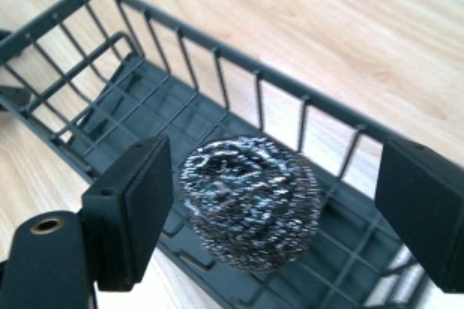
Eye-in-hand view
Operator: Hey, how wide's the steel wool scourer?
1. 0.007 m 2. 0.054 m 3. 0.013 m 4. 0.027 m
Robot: 2
